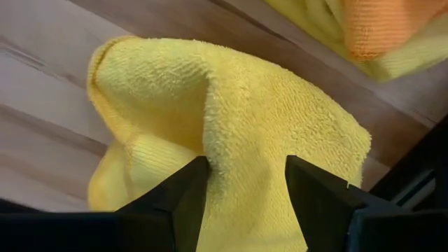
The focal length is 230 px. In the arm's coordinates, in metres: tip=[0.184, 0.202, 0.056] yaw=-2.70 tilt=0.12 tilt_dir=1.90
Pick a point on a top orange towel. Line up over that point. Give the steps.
Top orange towel: pixel (383, 21)
Where the gripper would land: (250, 159)
Offset right in the image ≈ 0.059 m
Offset up in the image ≈ 0.063 m
Image right, in the arm's axes = (cos(yaw), sin(yaw)) = (cos(-2.70), sin(-2.70)) = (-0.904, -0.427)
Image up, in the arm's axes = (-sin(yaw), cos(yaw)) = (0.427, -0.904)
Move = offset right × image right + offset up × image up = 0.059 × (-0.904, -0.427) + 0.063 × (0.427, -0.904) = (-0.026, -0.082) m
Goal = tip + move = (0.184, 0.202) + (-0.026, -0.082) = (0.158, 0.120) m
Length of the move = √((-0.026)² + (-0.082)²) = 0.086 m
Lined up before the move (within 0.02 m)? 0.086 ≥ 0.02, so no
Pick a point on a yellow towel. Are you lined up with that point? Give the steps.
Yellow towel: pixel (192, 99)
Where the gripper would land: (250, 159)
Offset right in the image ≈ -0.029 m
Offset up in the image ≈ 0.027 m
Image right, in the arm's axes = (cos(yaw), sin(yaw)) = (cos(-2.70), sin(-2.70)) = (-0.904, -0.427)
Image up, in the arm's axes = (-sin(yaw), cos(yaw)) = (0.427, -0.904)
Move = offset right × image right + offset up × image up = -0.029 × (-0.904, -0.427) + 0.027 × (0.427, -0.904) = (0.038, -0.012) m
Goal = tip + move = (0.184, 0.202) + (0.038, -0.012) = (0.222, 0.190) m
Length of the move = √(0.038² + (-0.012)²) = 0.040 m
Lined up (within 0.02 m)? 0.040 ≥ 0.02, so no
